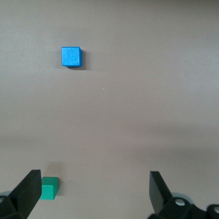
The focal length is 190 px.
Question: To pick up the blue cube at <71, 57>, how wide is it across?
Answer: 0.055 m.

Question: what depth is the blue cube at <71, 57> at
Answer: 0.491 m.

